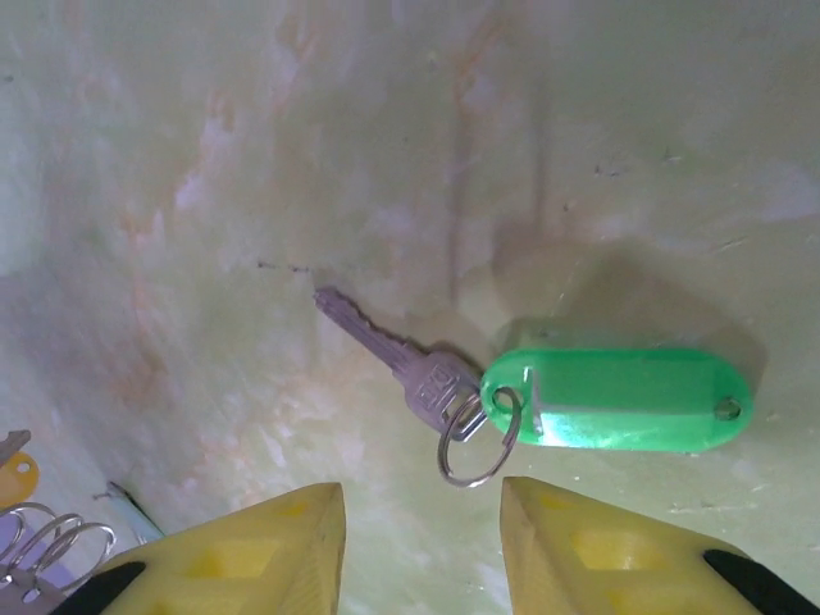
Please tell me how long the green tag at 679,400 is.
about 4.9 centimetres
what is distance of the green tag at 679,400 to the camera
about 8.9 centimetres
